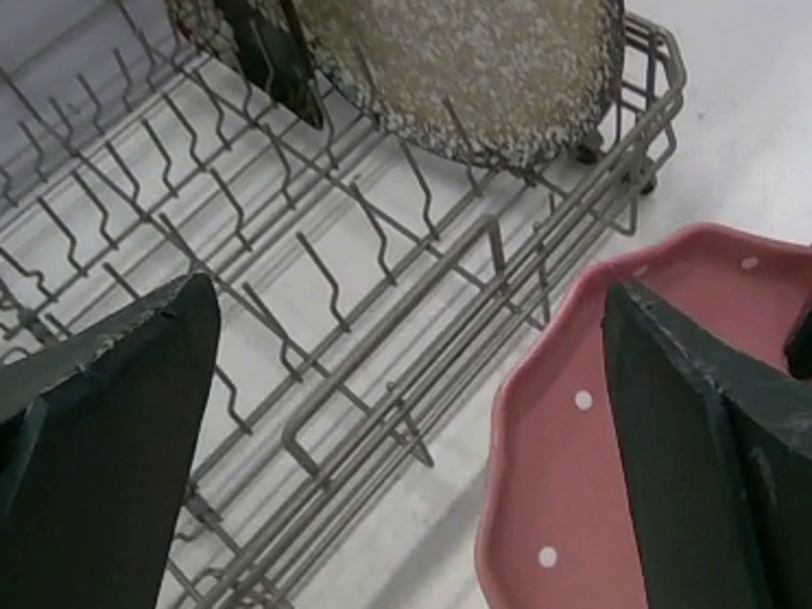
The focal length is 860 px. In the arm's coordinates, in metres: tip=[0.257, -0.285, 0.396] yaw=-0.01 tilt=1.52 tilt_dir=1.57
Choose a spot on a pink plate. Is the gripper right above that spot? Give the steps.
Pink plate: at (564, 498)
Where the gripper would land: (491, 528)
Gap right in the picture ≈ 0.023 m
Gap up in the picture ≈ 0.016 m
Picture right, in the arm's axes = (cos(yaw), sin(yaw)) = (cos(-0.01), sin(-0.01)) = (1.000, -0.010)
Picture up, in the arm's axes = (-sin(yaw), cos(yaw)) = (0.010, 1.000)
Move = gap right × picture right + gap up × picture up = 0.023 × (1.000, -0.010) + 0.016 × (0.010, 1.000) = (0.023, 0.016) m
Goal = tip + move = (0.257, -0.285) + (0.023, 0.016) = (0.280, -0.269) m
Length of the move = √(0.023² + 0.016²) = 0.028 m
Lined up (within 0.02 m)? 0.028 ≥ 0.02, so no
